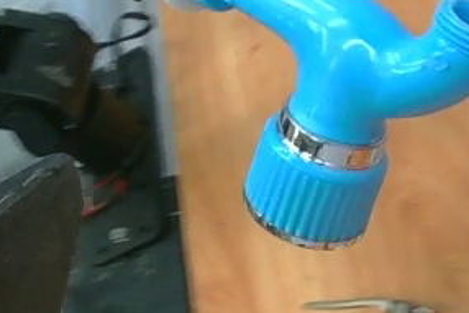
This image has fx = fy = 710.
What depth would a depth sensor at the camera report for the faucet @ x=379, y=74? A rough figure will do. Use a full sentence. -> The depth of the faucet @ x=379, y=74 is 7 inches.
How far does the blue knob @ x=317, y=177 lie from the point of view of this shot? A rough figure will do. Use a full sentence. -> From the viewpoint of this photo, the blue knob @ x=317, y=177 is 7 inches away.
2 inches: is the blue knob @ x=317, y=177 wider than that? -> No
